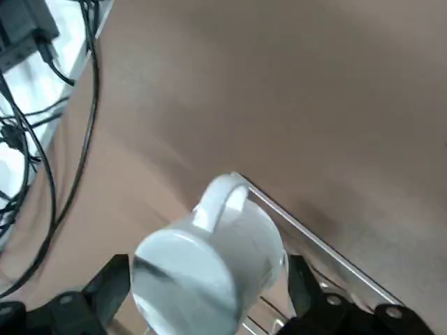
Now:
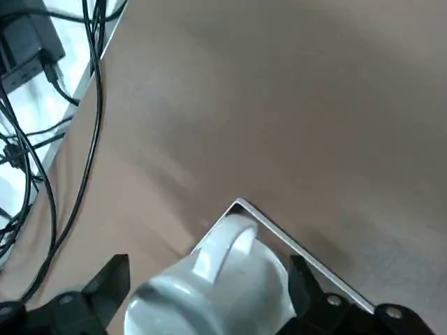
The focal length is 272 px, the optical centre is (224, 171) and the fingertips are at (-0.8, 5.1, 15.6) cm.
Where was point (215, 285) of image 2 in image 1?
[215, 234]
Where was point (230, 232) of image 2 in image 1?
[224, 188]
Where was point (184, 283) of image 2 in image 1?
[186, 233]
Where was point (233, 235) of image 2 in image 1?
[227, 190]
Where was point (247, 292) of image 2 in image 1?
[245, 242]
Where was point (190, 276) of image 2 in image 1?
[191, 227]
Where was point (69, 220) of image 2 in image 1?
[69, 196]
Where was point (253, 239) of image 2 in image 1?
[245, 198]
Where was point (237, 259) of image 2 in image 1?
[233, 215]
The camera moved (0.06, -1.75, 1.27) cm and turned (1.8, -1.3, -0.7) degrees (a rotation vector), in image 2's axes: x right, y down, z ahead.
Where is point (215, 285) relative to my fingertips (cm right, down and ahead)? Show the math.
Same point in image 1: (215, 234)
Lens distortion: small
Corrected for the turn = (215, 234) rotated by (-1.8, 1.3, 0.7) degrees = (220, 243)
Shift in y = 243 - 285 = -42 px
Pixels from centre = 243 - 171 = 72 px
Depth = (focal length * move down - pixels from centre * move ahead) / shift = (272 * (-1.75) - 72 * 1.27) / (-42) = (-476 - 91.44) / (-42) = -567.44 / (-42) = 13.5 cm
Right of the camera = (x - centre x) * depth / focal length = (215 - 224) * 13.5 / 272 = -0.4 cm
Down from the camera = (y - centre y) * depth / focal length = (285 - 171) * 13.5 / 272 = 5.7 cm
From the fingertips = (right, down, depth) - fingertips = (-0.4, 5.7, 13.5) - (-0.8, 5.1, 15.6) = (0.4, 0.6, -2.1) cm
Between the fingers? yes
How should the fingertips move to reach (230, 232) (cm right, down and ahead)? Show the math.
Same point in image 1: (224, 188)
Lens distortion: small
Corrected for the turn = (224, 188) rotated by (-1.8, 1.3, 0.7) degrees = (230, 197)
Shift in y = 197 - 232 = -35 px
Pixels from centre = 197 - 171 = 26 px
Depth = (focal length * move down - pixels from centre * move ahead) / shift = (272 * (-1.75) - 26 * 1.27) / (-35) = (-476 - 33.02) / (-35) = -509.02 / (-35) = 14.5 cm
Right of the camera = (x - centre x) * depth / focal length = (230 - 224) * 14.5 / 272 = 0.3 cm
Down from the camera = (y - centre y) * depth / focal length = (232 - 171) * 14.5 / 272 = 3.3 cm
From the fingertips = (right, down, depth) - fingertips = (0.3, 3.3, 14.5) - (-0.8, 5.1, 15.6) = (1.1, -1.8, -1.1) cm
Between the fingers? no
